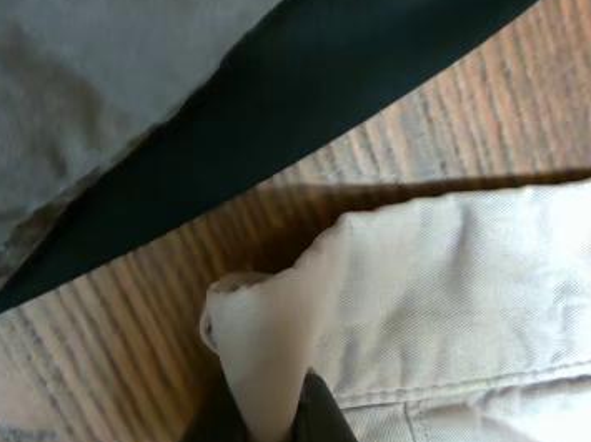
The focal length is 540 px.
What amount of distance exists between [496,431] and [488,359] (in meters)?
0.018

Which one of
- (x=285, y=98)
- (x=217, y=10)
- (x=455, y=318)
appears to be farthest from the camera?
(x=455, y=318)

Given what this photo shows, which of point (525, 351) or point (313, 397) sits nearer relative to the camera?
point (313, 397)

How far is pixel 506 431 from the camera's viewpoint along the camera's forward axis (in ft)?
0.395

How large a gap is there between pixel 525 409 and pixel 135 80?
10.5 centimetres

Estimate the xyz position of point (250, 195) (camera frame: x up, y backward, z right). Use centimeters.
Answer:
(0.5, -10.0, -0.8)

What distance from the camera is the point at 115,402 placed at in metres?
0.103

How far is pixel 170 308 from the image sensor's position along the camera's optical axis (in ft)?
0.334

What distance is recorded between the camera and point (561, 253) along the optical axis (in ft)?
0.374

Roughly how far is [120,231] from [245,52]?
0.037m

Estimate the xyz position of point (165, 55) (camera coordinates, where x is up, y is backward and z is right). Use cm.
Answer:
(2.2, -7.0, -1.7)

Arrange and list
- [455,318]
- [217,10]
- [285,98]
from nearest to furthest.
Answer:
[217,10] < [285,98] < [455,318]

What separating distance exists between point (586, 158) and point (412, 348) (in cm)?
5.4

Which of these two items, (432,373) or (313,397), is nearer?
(313,397)

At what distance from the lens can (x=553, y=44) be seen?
0.107 m

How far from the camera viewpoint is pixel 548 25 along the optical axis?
0.106 m

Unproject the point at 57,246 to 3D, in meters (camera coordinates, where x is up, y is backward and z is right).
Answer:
(-0.004, -0.089, -0.040)

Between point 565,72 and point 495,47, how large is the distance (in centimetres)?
1.6

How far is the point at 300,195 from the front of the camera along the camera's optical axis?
0.337ft

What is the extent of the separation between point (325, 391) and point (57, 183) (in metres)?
0.051

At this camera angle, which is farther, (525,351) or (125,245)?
(525,351)

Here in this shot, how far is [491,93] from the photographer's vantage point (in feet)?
0.350

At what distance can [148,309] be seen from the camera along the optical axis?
0.331 feet
